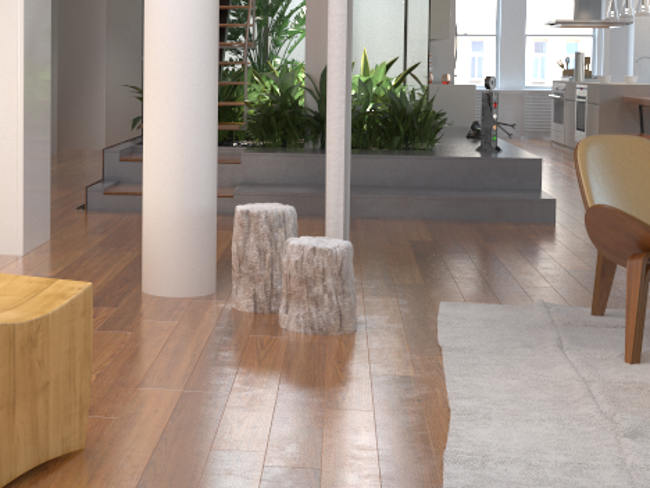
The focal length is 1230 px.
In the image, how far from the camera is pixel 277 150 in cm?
901

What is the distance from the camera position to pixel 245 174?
8.80 m

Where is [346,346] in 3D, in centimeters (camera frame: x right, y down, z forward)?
(7, 36, 448)

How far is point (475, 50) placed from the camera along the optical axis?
18.1 m

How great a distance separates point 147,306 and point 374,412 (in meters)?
1.67

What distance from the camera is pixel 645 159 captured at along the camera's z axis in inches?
197

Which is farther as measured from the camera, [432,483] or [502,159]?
[502,159]

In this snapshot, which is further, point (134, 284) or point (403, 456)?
point (134, 284)

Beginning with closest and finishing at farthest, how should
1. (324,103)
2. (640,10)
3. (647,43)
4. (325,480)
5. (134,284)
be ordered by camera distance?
(325,480) < (134,284) < (324,103) < (640,10) < (647,43)

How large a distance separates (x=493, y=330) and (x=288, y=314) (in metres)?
0.78

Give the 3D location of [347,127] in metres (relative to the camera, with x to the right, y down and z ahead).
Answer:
(0.10, -0.51, 5.43)

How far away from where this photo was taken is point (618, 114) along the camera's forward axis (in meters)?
13.2

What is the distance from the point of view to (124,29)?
44.3 feet

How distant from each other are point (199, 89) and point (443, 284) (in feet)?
4.89

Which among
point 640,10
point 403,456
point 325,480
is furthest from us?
point 640,10

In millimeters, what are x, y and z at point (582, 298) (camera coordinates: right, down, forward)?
(1109, 227, 5570)

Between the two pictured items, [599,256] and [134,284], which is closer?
[599,256]

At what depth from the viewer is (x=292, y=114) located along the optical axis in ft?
30.5

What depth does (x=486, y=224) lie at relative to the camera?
8.02 m

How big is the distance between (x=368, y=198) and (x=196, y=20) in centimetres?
324

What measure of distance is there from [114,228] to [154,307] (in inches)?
95.4

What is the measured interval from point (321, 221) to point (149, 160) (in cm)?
280

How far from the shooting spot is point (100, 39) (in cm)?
1374
